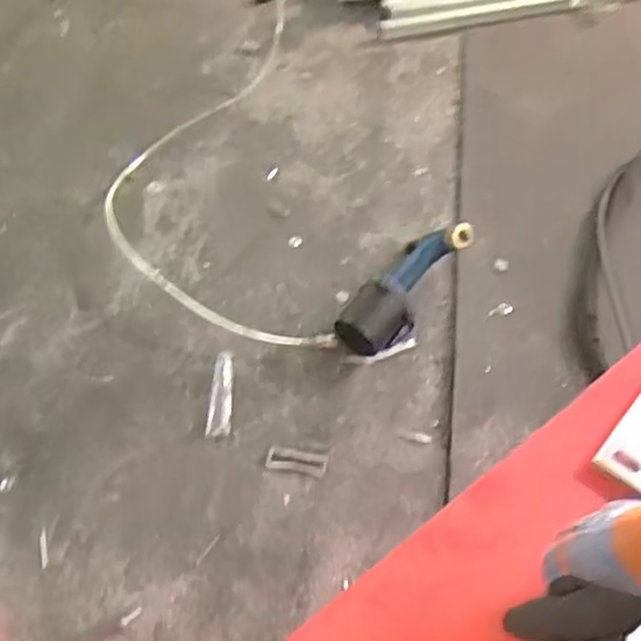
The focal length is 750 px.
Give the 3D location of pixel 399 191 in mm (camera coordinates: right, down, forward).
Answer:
(136, -215, 1380)

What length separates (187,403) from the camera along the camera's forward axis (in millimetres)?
1081

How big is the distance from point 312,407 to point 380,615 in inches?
23.36

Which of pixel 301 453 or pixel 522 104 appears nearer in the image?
pixel 301 453

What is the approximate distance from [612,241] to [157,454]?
2.682 feet

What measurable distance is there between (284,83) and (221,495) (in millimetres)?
915

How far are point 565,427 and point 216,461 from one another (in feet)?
1.691

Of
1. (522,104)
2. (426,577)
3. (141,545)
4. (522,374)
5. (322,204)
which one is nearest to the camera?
(426,577)

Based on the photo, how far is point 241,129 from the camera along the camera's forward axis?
58.38 inches

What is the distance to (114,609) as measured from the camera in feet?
2.854

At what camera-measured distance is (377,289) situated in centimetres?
111.5

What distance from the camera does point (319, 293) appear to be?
1.207 metres

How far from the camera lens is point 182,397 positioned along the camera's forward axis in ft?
3.556

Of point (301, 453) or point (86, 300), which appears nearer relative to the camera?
point (301, 453)

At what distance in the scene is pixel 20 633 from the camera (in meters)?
0.824

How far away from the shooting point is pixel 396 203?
4.456 feet

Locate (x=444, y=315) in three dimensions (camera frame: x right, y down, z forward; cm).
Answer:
(19.2, -0.2, 119.8)

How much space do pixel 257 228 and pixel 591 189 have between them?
660 millimetres

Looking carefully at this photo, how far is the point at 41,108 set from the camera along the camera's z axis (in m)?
1.458

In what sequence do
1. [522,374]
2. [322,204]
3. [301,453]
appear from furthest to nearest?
1. [322,204]
2. [522,374]
3. [301,453]

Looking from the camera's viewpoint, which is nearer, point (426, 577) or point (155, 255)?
point (426, 577)

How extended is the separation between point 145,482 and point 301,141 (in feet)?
2.461

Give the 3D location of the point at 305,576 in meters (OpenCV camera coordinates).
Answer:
(-0.019, 0.318, 0.895)
